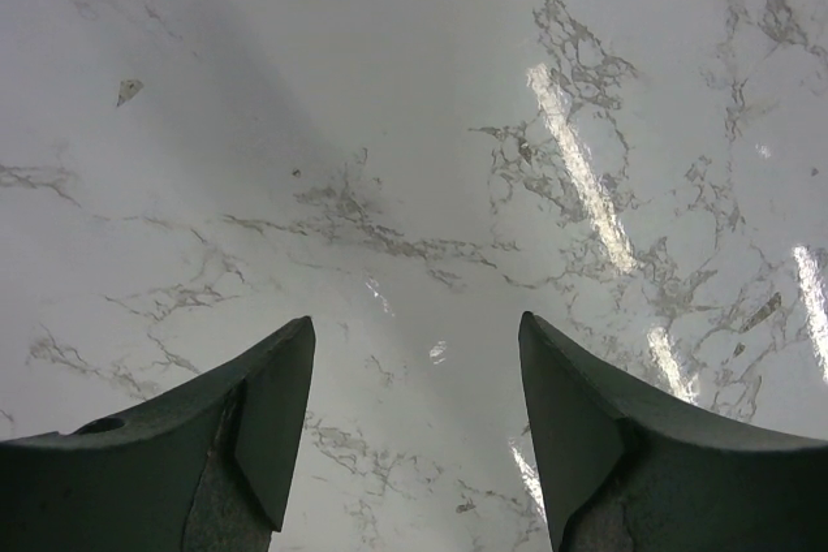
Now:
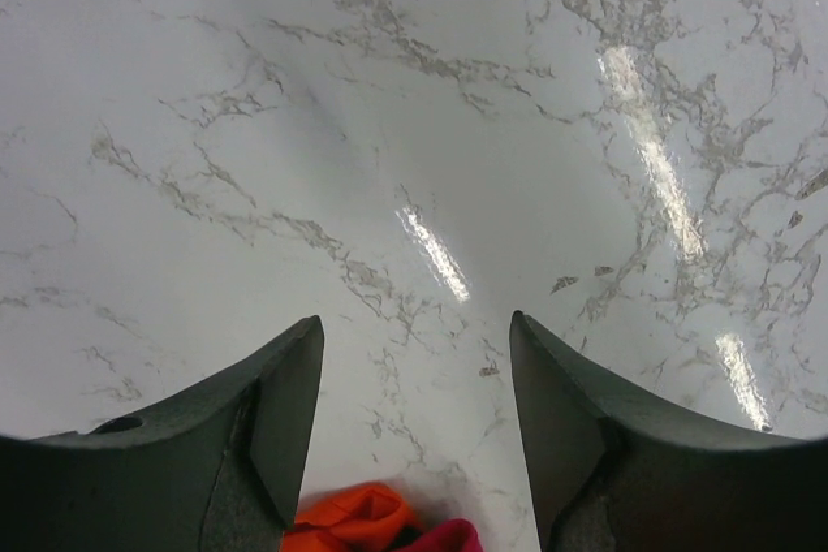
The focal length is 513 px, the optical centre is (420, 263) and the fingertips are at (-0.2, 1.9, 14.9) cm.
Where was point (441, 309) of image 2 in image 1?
[417, 459]
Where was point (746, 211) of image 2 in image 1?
[697, 347]
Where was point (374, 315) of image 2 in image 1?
[349, 473]
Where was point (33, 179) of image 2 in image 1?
out of view
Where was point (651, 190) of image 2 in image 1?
[612, 338]
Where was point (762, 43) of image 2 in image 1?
[705, 209]
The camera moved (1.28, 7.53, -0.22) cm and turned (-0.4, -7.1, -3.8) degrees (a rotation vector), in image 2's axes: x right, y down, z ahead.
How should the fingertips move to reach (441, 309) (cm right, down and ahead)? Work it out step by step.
Same point in image 1: (417, 459)
Lens distortion: small
With the camera's turn undone = (417, 459) rotated by (0.4, 7.1, 3.8) degrees = (468, 457)
Shift in y = 457 − 309 = 148 px
Pixels from centre = 457 − 263 = 194 px
Depth = (focal length × move down − pixels from centre × move ahead) ÷ shift = (513 × 7.53 − 194 × (-0.22)) ÷ 148 = (3862.89 − (-42.68)) ÷ 148 = 3905.57 ÷ 148 = 26.4 cm
Right of the camera = (x − centre x) × depth ÷ focal length = (441 − 420) × 26.4 ÷ 513 = 1.1 cm
Down from the camera = (y − centre y) × depth ÷ focal length = (309 − 263) × 26.4 ÷ 513 = 2.4 cm
Offset = (right, down, depth) − fingertips = (1.1, 2.4, 26.4) − (-0.2, 1.9, 14.9) = (1.3, 0.5, 11.5) cm
Between the fingers? no
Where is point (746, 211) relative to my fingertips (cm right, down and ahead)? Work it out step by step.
Same point in image 1: (697, 347)
Lens distortion: small
With the camera's turn undone = (697, 347) rotated by (0.4, 7.1, 3.8) degrees = (778, 372)
Shift in y = 372 − 211 = 161 px
Pixels from centre = 372 − 263 = 109 px
Depth = (focal length × move down − pixels from centre × move ahead) ÷ shift = (513 × 7.53 − 109 × (-0.22)) ÷ 161 = (3862.89 − (-23.98)) ÷ 161 = 3886.87 ÷ 161 = 24.1 cm
Right of the camera ≈ 15.6 cm
Down from the camera ≈ -2.5 cm
Offset = (right, down, depth) − fingertips = (15.6, -2.5, 24.1) − (-0.2, 1.9, 14.9) = (15.8, -4.4, 9.2) cm
Between the fingers? no
